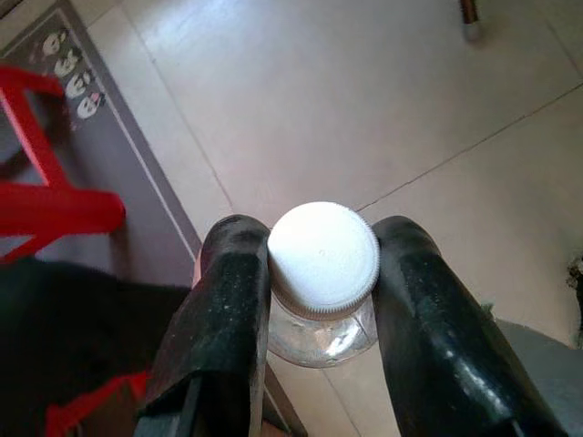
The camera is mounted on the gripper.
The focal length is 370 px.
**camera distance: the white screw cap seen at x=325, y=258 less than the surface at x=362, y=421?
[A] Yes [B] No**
[A] Yes

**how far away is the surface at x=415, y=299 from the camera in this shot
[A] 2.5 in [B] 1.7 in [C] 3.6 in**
[A] 2.5 in

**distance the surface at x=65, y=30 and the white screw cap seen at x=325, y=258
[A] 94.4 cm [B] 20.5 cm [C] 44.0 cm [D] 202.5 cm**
[A] 94.4 cm

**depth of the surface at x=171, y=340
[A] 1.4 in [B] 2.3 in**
[B] 2.3 in

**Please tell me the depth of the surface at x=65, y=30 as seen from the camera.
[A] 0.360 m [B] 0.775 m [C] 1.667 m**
[B] 0.775 m

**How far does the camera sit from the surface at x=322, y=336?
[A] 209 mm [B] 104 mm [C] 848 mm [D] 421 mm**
[B] 104 mm

